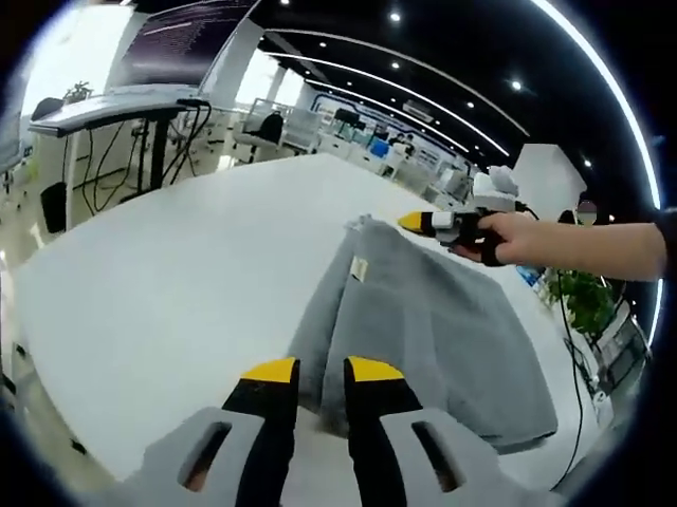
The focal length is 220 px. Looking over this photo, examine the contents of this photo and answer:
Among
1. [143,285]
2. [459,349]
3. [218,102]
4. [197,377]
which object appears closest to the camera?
[197,377]

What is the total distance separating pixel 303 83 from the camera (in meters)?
5.036

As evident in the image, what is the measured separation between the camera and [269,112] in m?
2.324

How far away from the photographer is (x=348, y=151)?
2.532 metres

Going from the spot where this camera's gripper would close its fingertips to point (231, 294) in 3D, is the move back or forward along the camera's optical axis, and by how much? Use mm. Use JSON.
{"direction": "forward", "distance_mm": 35}

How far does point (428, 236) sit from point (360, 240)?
0.350 ft

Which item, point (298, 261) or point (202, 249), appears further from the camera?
point (298, 261)

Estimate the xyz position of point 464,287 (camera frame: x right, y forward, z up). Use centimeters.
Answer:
(23.4, 34.1, -5.3)

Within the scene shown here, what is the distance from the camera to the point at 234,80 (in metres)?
2.908

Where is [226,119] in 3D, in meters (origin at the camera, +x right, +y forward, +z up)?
(-1.621, 2.729, 2.135)

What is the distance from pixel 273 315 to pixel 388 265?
179 mm

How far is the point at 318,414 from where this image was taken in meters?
0.110

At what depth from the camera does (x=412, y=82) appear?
356.3 cm

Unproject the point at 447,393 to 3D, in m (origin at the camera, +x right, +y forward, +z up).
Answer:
(0.100, 0.148, -0.117)

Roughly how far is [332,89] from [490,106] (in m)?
4.346

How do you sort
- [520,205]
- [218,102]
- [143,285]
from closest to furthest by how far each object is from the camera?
[143,285], [520,205], [218,102]

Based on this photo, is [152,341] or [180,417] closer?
[180,417]

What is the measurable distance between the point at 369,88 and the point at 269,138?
4645 mm

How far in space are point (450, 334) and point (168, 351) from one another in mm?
265

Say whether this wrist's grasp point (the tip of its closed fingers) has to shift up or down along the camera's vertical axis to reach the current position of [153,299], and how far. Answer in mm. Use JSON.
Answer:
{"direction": "up", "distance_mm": 20}

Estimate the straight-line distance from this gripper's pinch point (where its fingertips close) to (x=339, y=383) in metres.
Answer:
0.032

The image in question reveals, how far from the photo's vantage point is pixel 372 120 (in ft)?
17.690

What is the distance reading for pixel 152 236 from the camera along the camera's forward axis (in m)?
0.165

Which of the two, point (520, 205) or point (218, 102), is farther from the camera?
point (218, 102)

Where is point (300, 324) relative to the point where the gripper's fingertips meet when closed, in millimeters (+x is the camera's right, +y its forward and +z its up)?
(-20, 38, 0)

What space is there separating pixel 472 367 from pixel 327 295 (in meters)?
0.179

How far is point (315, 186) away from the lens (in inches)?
18.31
